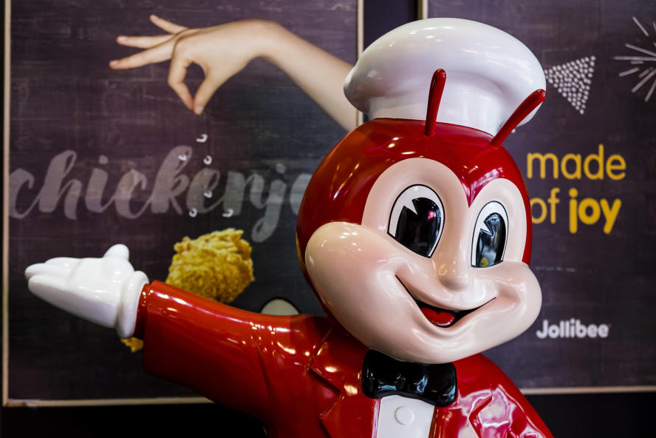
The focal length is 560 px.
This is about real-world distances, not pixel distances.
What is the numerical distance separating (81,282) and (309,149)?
589 millimetres

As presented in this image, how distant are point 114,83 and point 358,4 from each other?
560 mm

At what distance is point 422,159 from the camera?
784mm

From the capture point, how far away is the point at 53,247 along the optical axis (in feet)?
3.92

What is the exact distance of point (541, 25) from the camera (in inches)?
51.4

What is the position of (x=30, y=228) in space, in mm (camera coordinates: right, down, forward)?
(-626, 21, 1191)

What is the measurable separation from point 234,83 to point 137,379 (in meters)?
0.67

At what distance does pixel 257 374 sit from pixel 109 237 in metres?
0.55

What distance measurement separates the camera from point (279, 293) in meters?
1.22

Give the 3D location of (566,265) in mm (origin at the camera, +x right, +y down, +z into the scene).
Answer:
(557, 108, 1305)

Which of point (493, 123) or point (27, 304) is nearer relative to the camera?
point (493, 123)

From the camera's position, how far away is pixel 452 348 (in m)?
0.77

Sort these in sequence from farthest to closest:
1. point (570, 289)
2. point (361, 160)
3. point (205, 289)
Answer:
1. point (570, 289)
2. point (205, 289)
3. point (361, 160)

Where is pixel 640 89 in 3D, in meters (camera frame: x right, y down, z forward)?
(0.75, -0.31, 1.33)

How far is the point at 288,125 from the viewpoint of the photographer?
1.24 meters

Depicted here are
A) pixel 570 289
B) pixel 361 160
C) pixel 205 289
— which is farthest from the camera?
pixel 570 289

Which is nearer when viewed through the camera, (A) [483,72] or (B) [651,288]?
(A) [483,72]

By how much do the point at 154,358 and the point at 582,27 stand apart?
1.19m

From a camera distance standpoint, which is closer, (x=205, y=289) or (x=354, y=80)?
(x=354, y=80)

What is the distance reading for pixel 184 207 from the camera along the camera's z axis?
122 centimetres

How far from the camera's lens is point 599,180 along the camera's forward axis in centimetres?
132

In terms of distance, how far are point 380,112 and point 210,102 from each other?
48cm

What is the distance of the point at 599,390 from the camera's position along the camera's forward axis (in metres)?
1.30
